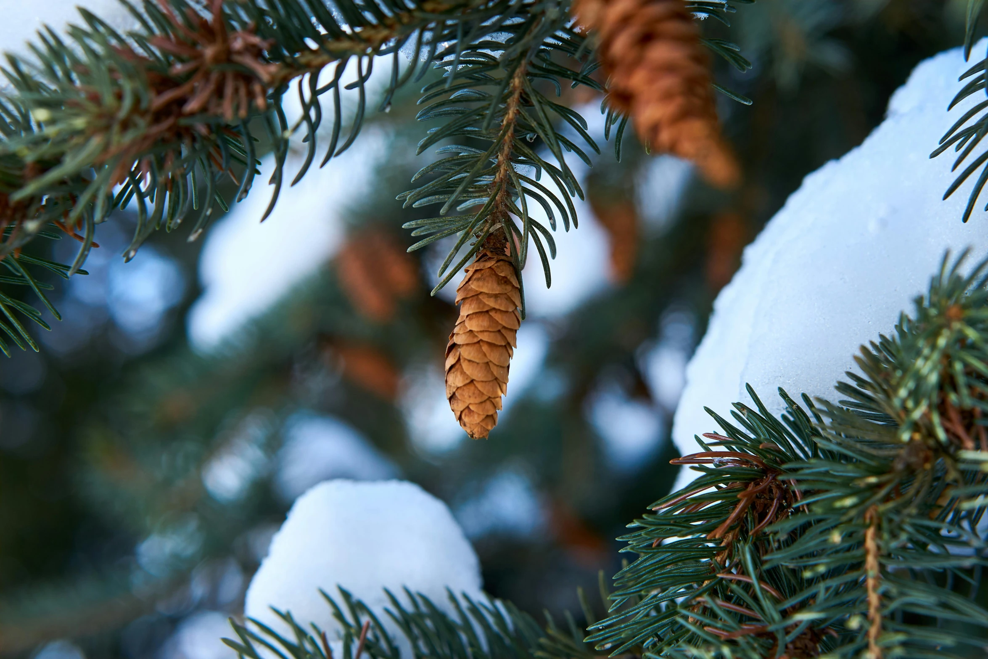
Question: Identify whichever of the spot at pixel column 860, row 211 and the pine cone at pixel column 483, row 342 lies farther from the camera.
Answer: The spot at pixel column 860, row 211, I'd say.

Question: Estimate the distance that separates the spot at pixel column 772, row 360 and the pine cone at pixel column 483, row 342.
Answer: Looks like 12.2 centimetres.

Question: how far away is the spot at pixel column 772, row 360 from the camera in this shot
Answer: Depth: 33.7 centimetres.

Question: How much is the distance from the spot at pixel column 947, row 399 to the spot at pixel column 371, row 536?
Answer: About 26.4 centimetres apart.

Question: Check whether the distance from the camera to the spot at pixel column 947, row 399 is below 40 centimetres. Yes or no?
Answer: yes

Question: Looking at this photo, what's the depth of the spot at pixel column 371, row 536?
Answer: Depth: 40.9 centimetres.

